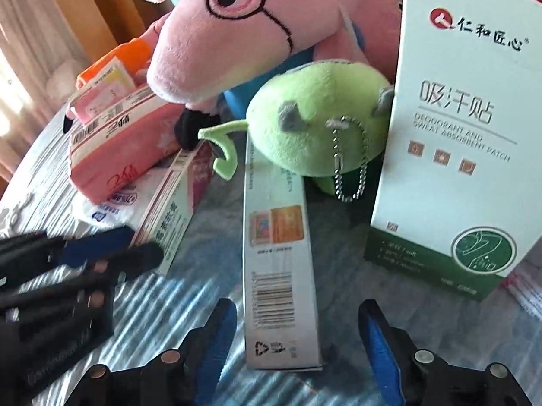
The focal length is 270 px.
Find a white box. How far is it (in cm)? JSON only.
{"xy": [280, 299], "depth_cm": 11.2}
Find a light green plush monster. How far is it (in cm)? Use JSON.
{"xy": [318, 120], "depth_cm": 8.9}
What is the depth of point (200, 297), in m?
0.149
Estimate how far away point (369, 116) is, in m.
0.088
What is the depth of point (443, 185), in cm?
8.7
